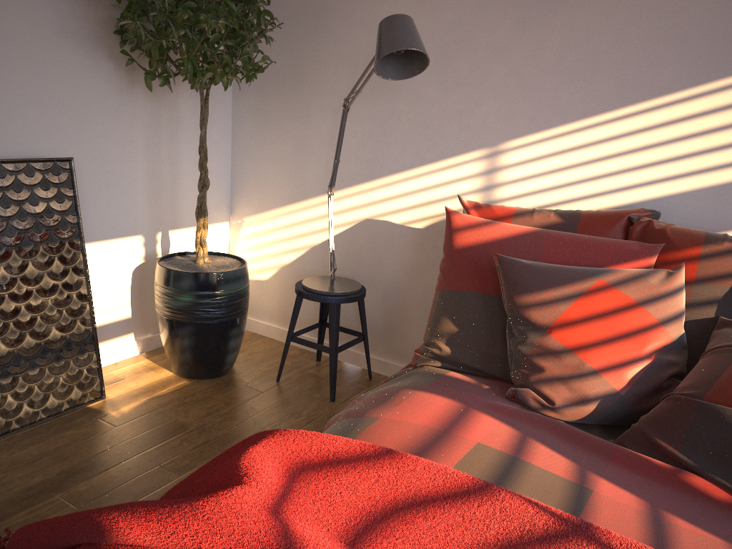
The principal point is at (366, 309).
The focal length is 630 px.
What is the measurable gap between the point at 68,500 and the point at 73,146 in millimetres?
1476

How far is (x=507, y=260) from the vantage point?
2.00 metres

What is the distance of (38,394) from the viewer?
2.51 meters

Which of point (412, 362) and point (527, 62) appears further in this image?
point (527, 62)

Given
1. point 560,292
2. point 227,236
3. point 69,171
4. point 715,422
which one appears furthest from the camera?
point 227,236

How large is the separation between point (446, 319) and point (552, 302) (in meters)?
0.38

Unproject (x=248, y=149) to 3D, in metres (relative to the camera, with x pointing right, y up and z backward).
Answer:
(-0.63, 0.86, -3.41)

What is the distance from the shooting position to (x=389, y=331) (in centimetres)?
318

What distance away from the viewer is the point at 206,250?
9.70ft

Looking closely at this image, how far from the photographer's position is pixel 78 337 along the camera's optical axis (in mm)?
2628

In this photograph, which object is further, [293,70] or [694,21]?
[293,70]

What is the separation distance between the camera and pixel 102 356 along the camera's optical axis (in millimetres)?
3048

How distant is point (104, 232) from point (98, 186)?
0.21 metres

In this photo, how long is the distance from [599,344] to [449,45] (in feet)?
5.06

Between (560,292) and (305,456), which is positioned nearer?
(305,456)

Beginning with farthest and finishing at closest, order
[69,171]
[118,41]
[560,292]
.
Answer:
[118,41] > [69,171] > [560,292]

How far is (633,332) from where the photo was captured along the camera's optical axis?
184cm

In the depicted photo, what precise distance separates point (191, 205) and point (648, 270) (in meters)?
2.27

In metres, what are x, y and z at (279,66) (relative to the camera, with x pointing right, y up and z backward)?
(-0.43, 1.22, -3.18)

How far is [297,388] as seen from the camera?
118 inches

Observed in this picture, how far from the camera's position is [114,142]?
2.84 meters

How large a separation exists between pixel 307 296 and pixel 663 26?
5.68ft

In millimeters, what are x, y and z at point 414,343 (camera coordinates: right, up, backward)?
(241, -168, -3117)
